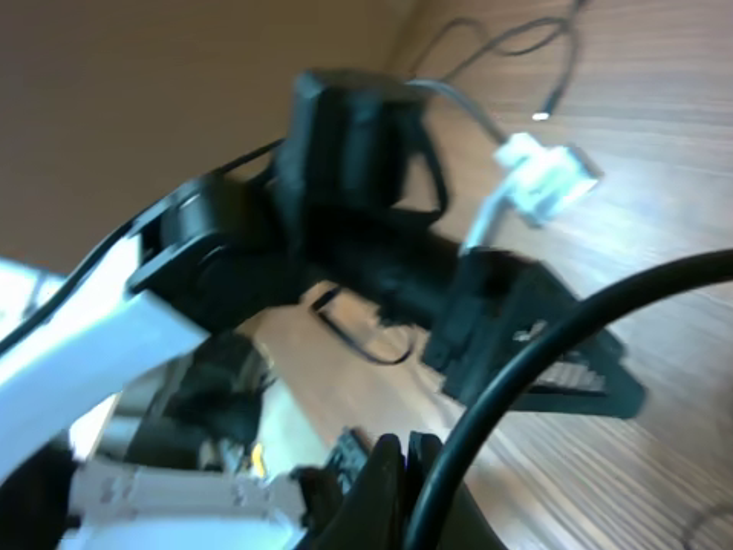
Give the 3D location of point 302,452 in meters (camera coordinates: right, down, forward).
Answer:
(-0.260, 0.739, 2.094)

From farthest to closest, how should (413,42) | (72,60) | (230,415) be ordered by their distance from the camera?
(230,415)
(413,42)
(72,60)

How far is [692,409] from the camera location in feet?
1.244

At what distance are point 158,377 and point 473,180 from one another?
222.6 centimetres

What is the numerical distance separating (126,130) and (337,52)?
37.6 cm

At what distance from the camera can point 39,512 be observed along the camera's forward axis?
33.5 cm

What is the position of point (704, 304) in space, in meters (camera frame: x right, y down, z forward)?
(0.287, 0.025, 0.394)

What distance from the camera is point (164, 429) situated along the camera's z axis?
2.534 meters

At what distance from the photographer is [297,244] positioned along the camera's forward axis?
0.269 m

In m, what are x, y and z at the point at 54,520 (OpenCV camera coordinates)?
(-0.201, 0.159, 0.339)

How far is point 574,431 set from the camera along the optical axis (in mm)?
451

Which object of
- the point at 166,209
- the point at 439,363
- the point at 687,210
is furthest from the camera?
the point at 687,210

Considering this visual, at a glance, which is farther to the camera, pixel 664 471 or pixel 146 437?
pixel 146 437

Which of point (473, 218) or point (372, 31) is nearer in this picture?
point (473, 218)

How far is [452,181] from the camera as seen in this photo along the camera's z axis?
69.1 centimetres

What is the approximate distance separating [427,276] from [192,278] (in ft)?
0.394

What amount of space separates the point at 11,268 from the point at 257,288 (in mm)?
740

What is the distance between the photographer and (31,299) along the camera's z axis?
223.8cm

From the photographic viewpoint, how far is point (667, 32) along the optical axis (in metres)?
0.494

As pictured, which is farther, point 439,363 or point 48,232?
point 48,232

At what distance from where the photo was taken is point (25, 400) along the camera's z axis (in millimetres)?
276

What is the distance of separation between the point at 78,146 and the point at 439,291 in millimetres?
742

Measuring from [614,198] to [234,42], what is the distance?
0.648 m
